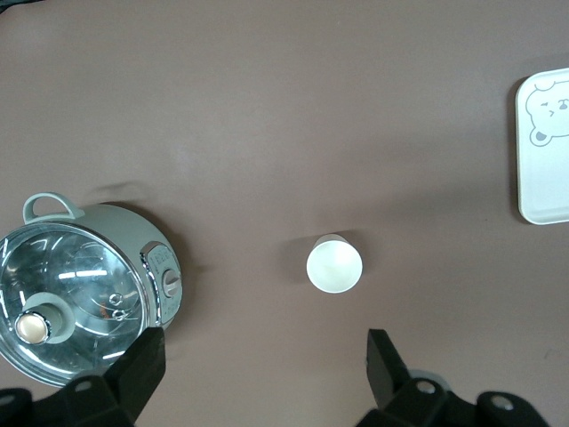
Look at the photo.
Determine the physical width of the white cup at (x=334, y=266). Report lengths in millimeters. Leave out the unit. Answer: 79
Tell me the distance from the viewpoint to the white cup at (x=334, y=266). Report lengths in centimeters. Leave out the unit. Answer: 47.9
